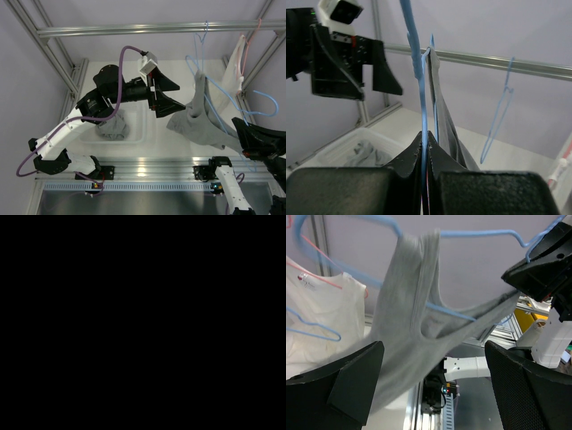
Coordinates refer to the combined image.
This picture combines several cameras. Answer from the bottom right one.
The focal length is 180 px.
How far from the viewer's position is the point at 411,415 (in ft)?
1.882

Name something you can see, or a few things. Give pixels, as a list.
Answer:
- hanger (473, 233)

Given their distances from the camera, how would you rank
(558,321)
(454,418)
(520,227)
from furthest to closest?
(454,418), (520,227), (558,321)

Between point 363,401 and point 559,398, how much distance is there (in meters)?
0.103

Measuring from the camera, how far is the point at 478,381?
74.0cm

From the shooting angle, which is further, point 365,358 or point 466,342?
point 466,342

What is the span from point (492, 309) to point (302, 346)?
65.8 centimetres

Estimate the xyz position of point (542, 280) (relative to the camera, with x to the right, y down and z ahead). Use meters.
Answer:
(0.160, -0.061, 0.249)

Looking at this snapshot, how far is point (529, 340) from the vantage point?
2.862 feet

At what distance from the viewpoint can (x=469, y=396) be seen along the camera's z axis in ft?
2.231

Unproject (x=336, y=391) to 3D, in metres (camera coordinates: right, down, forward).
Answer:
(-0.044, 0.032, 0.081)

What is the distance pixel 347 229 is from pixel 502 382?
626 mm

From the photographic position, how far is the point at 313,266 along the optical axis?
66.3 cm

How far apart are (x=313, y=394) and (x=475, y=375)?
529mm

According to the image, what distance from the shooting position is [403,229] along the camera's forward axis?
52.6 cm

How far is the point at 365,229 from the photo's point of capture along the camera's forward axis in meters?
0.544

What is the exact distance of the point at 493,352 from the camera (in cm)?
12.8

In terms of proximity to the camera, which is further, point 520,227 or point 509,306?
point 520,227
